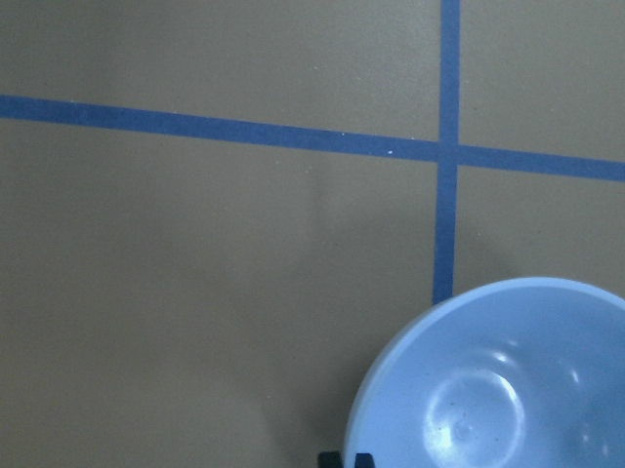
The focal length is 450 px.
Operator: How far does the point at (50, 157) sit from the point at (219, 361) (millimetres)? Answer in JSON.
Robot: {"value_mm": 113}
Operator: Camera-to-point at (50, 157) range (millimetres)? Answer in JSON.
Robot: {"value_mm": 193}
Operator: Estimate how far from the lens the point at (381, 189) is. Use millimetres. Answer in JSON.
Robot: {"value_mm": 211}
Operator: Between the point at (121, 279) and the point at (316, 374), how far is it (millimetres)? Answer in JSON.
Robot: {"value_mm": 94}
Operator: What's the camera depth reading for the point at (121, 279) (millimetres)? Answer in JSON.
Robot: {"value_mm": 193}
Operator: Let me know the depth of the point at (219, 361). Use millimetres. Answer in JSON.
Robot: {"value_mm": 196}
